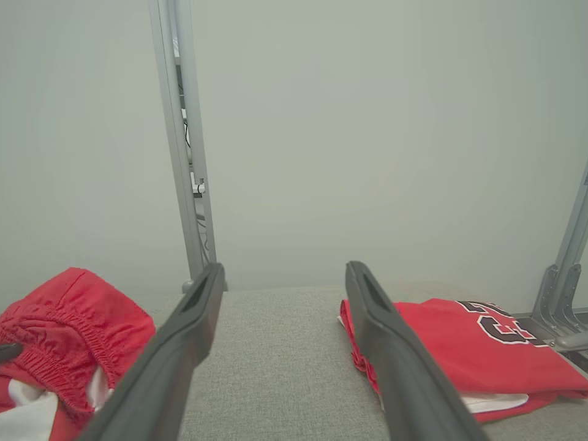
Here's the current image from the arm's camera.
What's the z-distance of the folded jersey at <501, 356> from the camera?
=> 0.267 meters
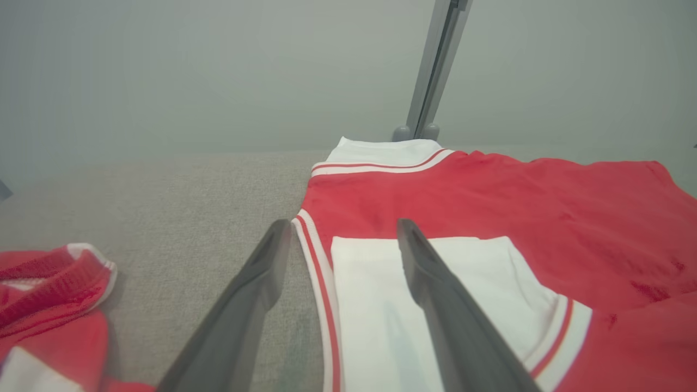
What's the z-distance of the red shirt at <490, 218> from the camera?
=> 0.211 meters
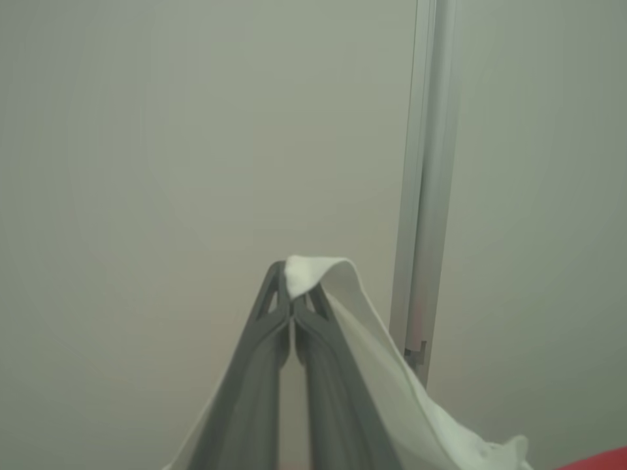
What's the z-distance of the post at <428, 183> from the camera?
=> 0.433 meters
